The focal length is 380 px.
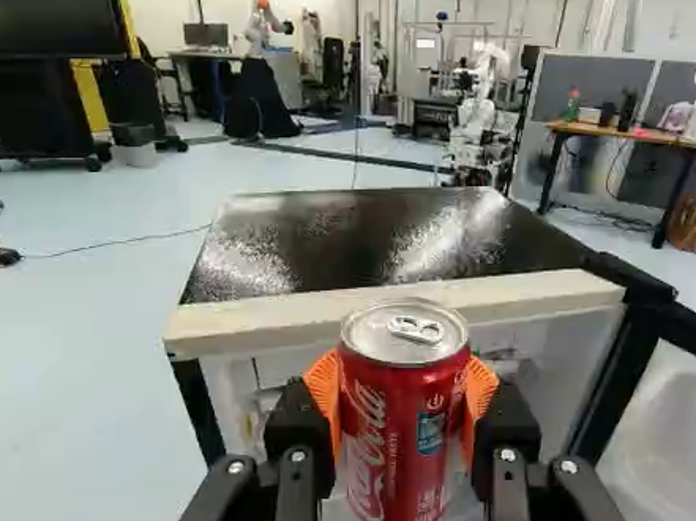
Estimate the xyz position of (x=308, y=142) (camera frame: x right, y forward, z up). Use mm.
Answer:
(-510, 5572, 1590)

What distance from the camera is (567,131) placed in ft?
8.716

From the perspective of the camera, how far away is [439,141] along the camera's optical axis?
5.874m

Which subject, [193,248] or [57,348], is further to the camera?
[193,248]

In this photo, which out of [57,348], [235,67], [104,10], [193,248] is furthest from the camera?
[235,67]

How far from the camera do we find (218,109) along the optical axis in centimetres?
690.9

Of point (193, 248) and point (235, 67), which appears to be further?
point (235, 67)

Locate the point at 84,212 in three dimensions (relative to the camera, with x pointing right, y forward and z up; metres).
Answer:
(-1.815, 2.977, 0.313)

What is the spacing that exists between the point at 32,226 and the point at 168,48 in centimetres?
507.2

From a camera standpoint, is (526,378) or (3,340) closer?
(526,378)

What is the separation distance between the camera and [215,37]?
642.9cm

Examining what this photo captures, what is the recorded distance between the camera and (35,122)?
3826 mm

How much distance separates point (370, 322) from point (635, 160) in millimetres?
3609

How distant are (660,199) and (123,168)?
16.041 feet

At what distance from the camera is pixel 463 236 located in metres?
0.503

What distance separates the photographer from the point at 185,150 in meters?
4.915

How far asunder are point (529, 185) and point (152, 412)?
3.373 m

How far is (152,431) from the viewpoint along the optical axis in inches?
46.94

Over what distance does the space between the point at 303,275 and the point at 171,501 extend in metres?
0.917

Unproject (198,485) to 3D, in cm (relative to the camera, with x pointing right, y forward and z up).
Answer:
(-39.9, 101.8, -60.6)

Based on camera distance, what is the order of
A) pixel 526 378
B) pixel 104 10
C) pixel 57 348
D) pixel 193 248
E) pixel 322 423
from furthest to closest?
pixel 104 10, pixel 193 248, pixel 57 348, pixel 526 378, pixel 322 423

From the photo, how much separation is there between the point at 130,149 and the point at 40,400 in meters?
3.258

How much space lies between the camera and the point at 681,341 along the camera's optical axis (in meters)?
0.312
